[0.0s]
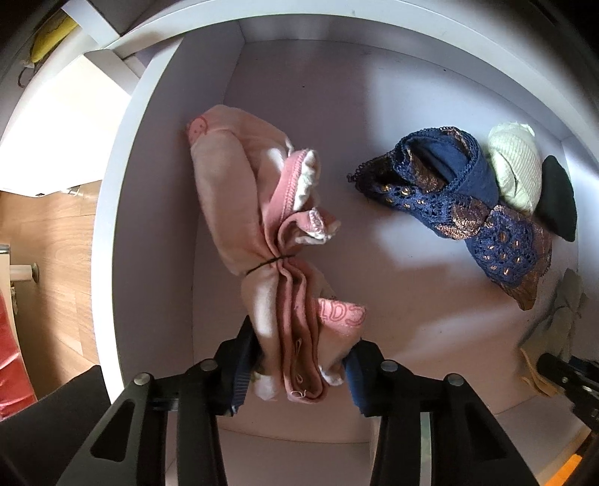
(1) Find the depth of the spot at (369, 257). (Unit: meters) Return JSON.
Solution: {"answer_m": 0.246}
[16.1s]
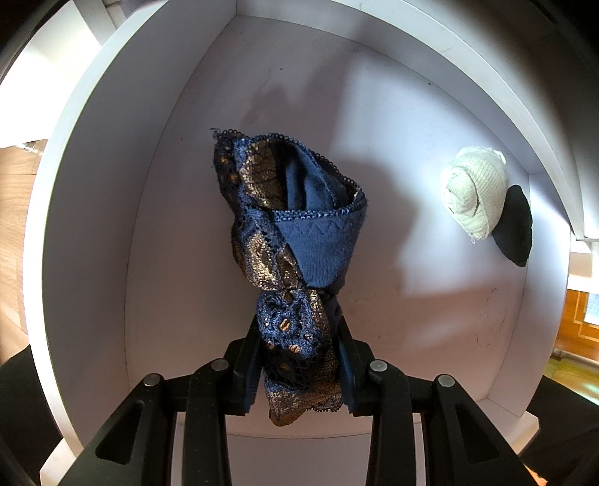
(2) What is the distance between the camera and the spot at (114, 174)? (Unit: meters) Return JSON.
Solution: {"answer_m": 0.099}
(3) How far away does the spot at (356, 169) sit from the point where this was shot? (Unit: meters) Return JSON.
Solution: {"answer_m": 0.134}
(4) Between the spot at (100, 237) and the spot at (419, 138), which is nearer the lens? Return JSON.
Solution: {"answer": "spot at (100, 237)"}
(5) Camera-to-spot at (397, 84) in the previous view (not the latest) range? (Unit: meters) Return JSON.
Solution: {"answer_m": 0.242}
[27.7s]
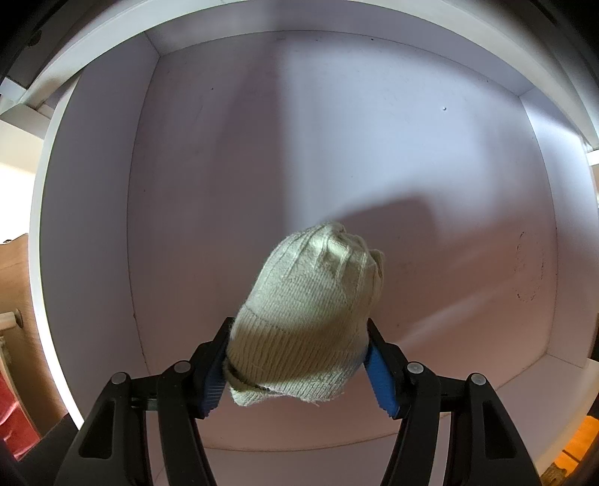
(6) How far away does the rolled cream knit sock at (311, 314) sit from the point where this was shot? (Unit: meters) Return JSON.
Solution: {"answer_m": 0.079}
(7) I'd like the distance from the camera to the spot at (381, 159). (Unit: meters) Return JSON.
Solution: {"answer_m": 0.123}
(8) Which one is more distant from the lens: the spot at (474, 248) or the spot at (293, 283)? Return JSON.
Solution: {"answer": "spot at (474, 248)"}
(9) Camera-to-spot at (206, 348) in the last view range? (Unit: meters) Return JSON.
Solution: {"answer_m": 0.083}
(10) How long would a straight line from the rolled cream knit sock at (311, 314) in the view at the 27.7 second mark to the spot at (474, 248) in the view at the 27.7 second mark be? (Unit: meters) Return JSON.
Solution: {"answer_m": 0.130}
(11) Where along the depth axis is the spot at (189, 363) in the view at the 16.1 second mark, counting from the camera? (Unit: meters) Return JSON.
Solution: {"answer_m": 0.122}
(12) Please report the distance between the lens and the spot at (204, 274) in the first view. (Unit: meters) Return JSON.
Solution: {"answer_m": 0.248}
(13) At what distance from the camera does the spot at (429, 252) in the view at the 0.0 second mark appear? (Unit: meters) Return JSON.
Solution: {"answer_m": 0.241}
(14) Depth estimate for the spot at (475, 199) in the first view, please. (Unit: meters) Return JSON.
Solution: {"answer_m": 0.179}
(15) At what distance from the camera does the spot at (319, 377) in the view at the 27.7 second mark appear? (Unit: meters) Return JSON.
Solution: {"answer_m": 0.078}
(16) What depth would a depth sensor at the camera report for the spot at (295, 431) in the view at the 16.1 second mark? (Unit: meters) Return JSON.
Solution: {"answer_m": 0.149}
